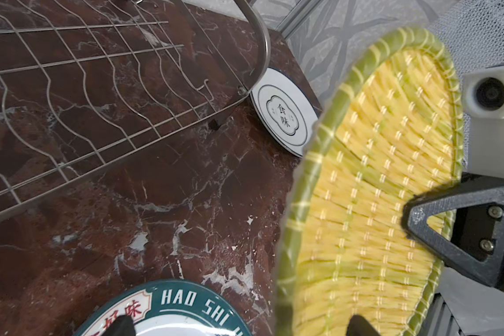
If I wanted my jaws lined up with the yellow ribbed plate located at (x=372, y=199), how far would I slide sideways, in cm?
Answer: 6.9 centimetres to the right
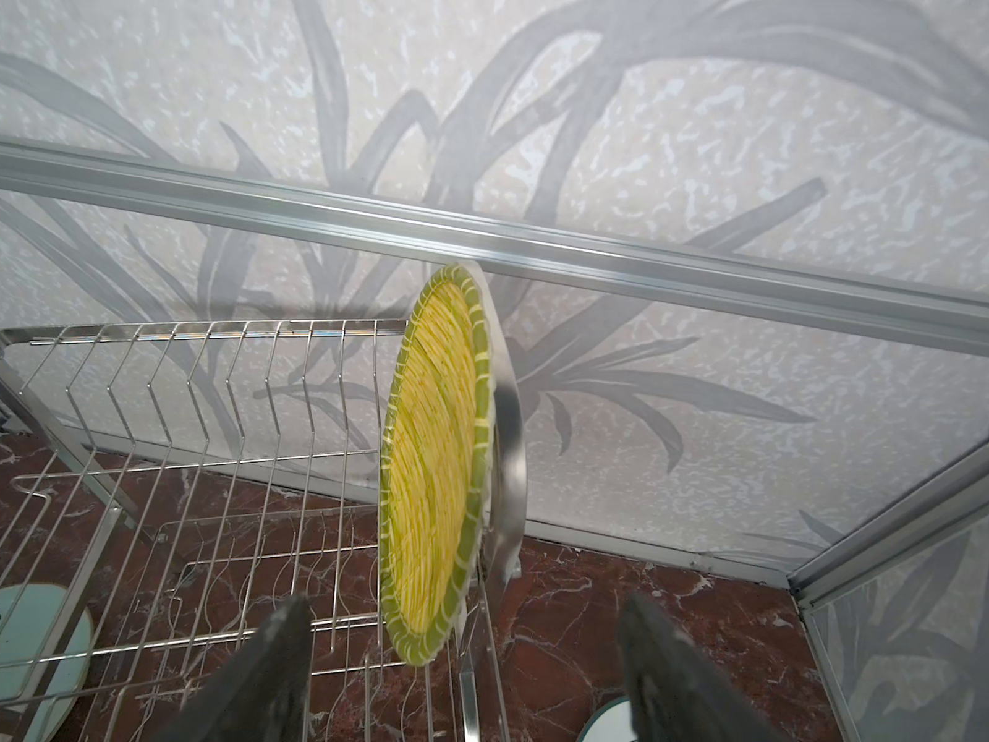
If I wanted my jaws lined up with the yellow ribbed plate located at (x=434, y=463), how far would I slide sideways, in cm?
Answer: 1.2 centimetres to the left
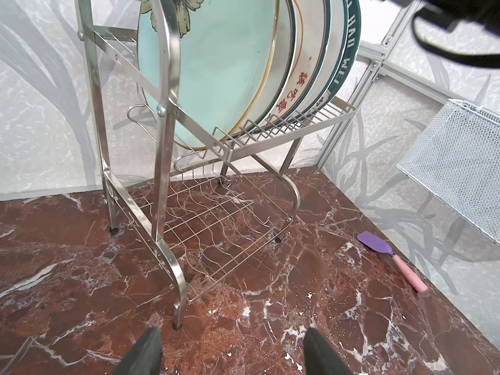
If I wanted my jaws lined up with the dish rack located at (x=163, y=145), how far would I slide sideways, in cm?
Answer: 6.8 centimetres to the left
